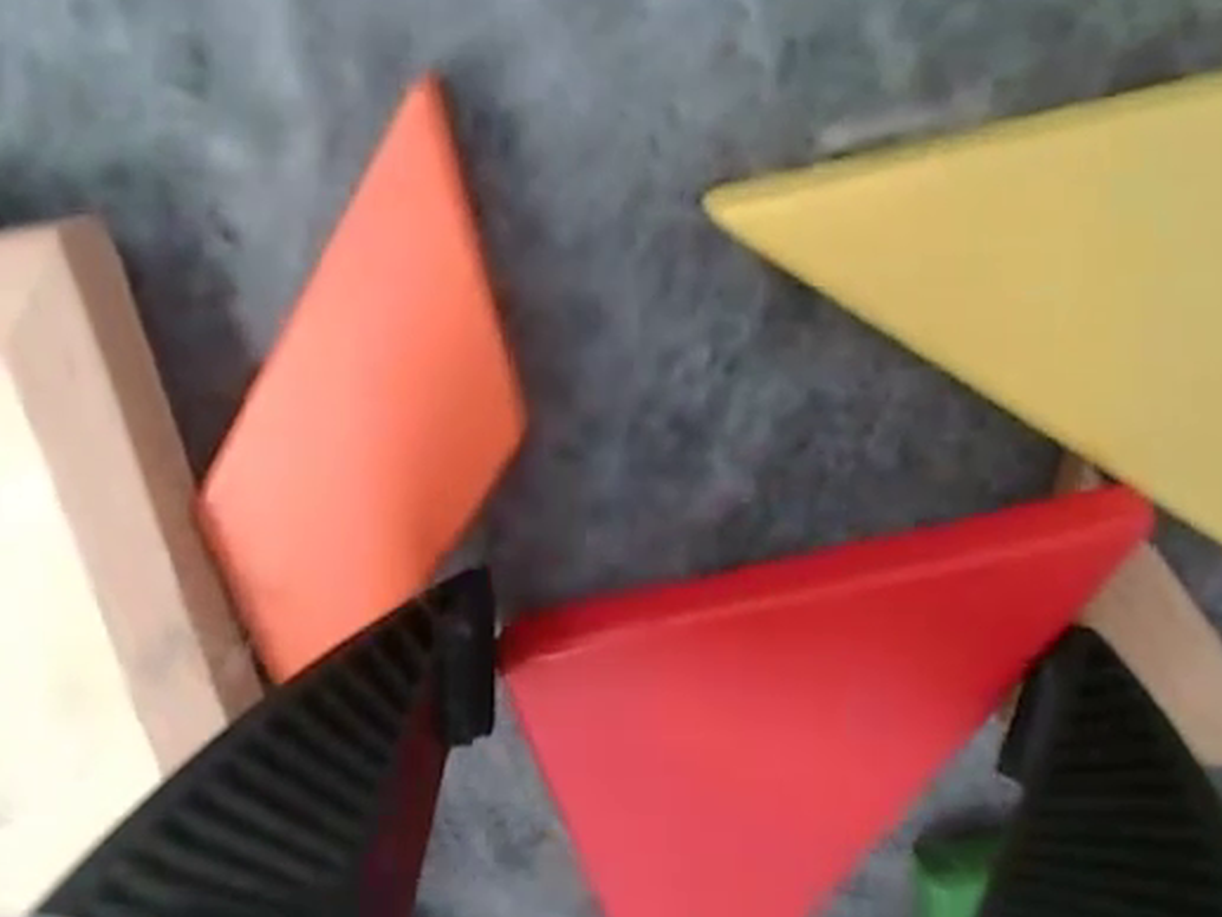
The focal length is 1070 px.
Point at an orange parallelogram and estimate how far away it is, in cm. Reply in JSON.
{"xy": [372, 440], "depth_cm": 10.6}
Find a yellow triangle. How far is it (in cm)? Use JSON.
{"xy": [1069, 272], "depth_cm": 9.9}
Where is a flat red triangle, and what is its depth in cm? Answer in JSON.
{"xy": [809, 698], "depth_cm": 11.2}
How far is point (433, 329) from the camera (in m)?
0.101
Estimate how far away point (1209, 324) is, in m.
0.100
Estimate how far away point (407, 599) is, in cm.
11.2
